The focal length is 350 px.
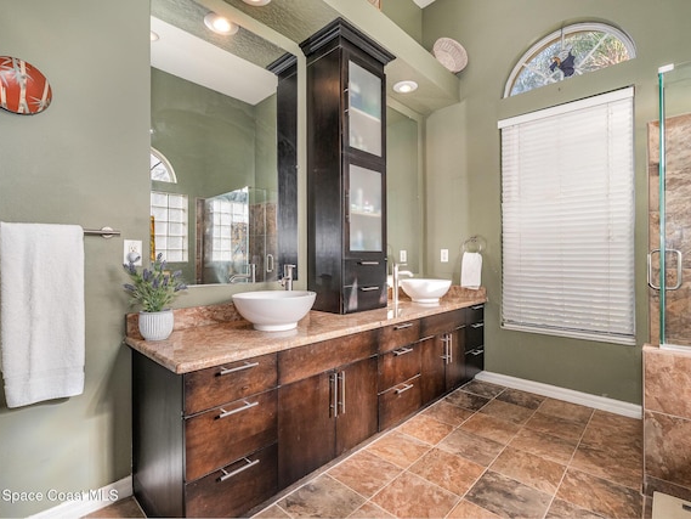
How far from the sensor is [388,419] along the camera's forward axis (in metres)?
2.18

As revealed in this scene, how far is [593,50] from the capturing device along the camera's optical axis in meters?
2.71

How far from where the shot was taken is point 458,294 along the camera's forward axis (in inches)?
128

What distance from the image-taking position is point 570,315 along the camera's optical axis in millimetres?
2751

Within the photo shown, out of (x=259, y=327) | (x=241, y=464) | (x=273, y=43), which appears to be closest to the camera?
(x=241, y=464)

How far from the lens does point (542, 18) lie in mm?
2862

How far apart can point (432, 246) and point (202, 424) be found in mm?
2709

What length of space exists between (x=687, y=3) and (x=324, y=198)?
2614 mm

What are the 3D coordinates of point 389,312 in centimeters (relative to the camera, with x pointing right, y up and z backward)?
(29, -36, -236)

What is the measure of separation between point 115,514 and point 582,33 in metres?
4.23

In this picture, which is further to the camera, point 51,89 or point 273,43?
point 273,43

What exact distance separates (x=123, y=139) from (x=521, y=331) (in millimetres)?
3089

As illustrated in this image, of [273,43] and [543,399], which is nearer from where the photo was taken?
[273,43]

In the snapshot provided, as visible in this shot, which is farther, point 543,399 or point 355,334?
point 543,399

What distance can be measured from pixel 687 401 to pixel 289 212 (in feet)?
7.51

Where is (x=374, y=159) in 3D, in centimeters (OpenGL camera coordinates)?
(21, 71, -251)

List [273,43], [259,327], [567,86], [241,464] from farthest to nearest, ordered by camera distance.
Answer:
[567,86], [273,43], [259,327], [241,464]

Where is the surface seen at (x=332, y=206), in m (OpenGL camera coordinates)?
(-0.09, 0.35, -2.32)

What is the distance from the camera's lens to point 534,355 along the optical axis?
292 centimetres

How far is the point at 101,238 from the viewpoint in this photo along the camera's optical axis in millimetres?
1618

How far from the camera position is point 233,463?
4.69 ft

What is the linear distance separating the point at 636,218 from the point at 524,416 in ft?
5.16

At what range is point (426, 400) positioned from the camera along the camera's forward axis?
8.25 feet
